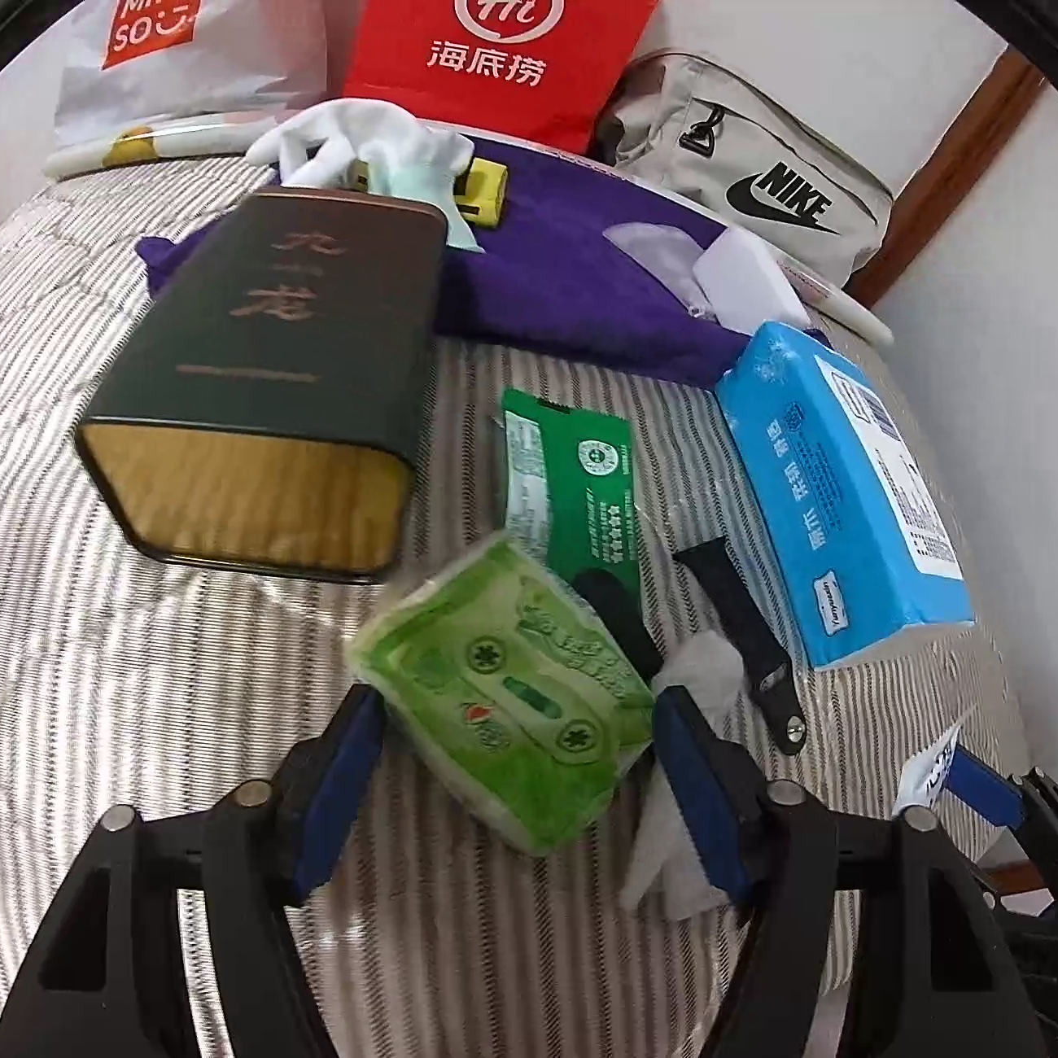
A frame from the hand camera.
Prompt: If the white tissue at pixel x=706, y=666 should be pushed away from the light green tissue pack at pixel x=511, y=688, do the fingers go on its right or left side in the camera image?
Response: Left

Prompt: Which direction should the dark green wipes pack at pixel x=570, y=475 be pushed, away from the camera or toward the camera, so it ends up the same distance from the lens as the light green tissue pack at pixel x=511, y=688?
Response: Toward the camera

Prompt: Someone behind the camera has a finger on the light green tissue pack at pixel x=511, y=688. Should I tell them to slide it left or right to reach the white tissue?
Response: Right

